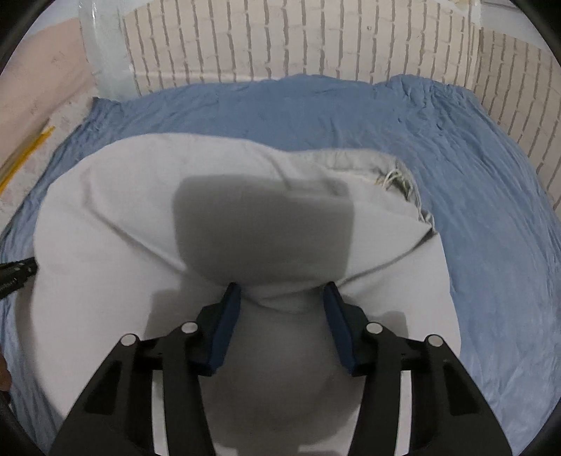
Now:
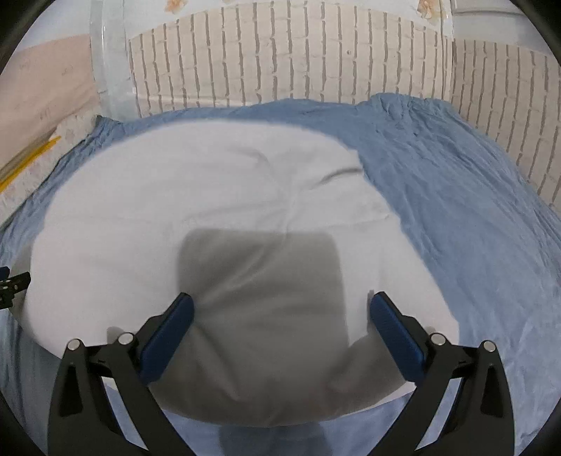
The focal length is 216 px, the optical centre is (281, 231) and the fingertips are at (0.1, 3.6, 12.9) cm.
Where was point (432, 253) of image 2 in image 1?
[450, 288]
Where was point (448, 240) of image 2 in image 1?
[466, 270]
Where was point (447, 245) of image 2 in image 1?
[464, 276]
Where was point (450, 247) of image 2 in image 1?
[466, 279]
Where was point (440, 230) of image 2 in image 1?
[460, 257]
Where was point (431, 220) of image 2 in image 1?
[452, 244]
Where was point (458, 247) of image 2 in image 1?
[474, 279]
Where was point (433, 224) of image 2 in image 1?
[454, 250]
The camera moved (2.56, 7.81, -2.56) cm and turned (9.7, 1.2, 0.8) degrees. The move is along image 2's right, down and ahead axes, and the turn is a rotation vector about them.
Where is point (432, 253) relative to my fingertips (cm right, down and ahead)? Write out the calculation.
Match in image 1: (450, 288)
Lens distortion: too large to triangulate
Estimated depth ≈ 22.0 cm
Right of the camera ≈ 18.7 cm
Down from the camera ≈ 2.7 cm
Offset = (right, down, depth) − fingertips = (18.7, 2.7, 22.0) − (0.1, 3.6, 12.9) = (18.6, -0.9, 9.1) cm
Between the fingers? no
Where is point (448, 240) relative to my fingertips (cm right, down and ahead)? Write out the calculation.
Match in image 1: (466, 270)
Lens distortion: too large to triangulate
Estimated depth ≈ 23.3 cm
Right of the camera ≈ 23.1 cm
Down from the camera ≈ 1.2 cm
Offset = (right, down, depth) − fingertips = (23.1, 1.2, 23.3) − (0.1, 3.6, 12.9) = (23.0, -2.4, 10.4) cm
Between the fingers? no
